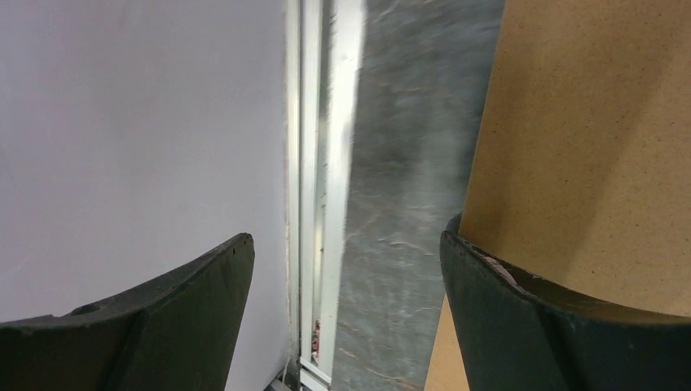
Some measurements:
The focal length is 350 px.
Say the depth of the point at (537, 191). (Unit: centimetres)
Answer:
around 11.9 cm
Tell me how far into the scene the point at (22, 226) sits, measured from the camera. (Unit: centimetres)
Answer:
around 13.8 cm
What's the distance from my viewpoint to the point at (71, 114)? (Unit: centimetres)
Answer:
around 13.8 cm
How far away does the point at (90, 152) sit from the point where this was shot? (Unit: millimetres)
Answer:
around 149 mm
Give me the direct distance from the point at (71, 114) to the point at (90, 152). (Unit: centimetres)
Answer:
around 1.7 cm
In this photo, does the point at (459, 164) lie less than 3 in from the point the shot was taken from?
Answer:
no
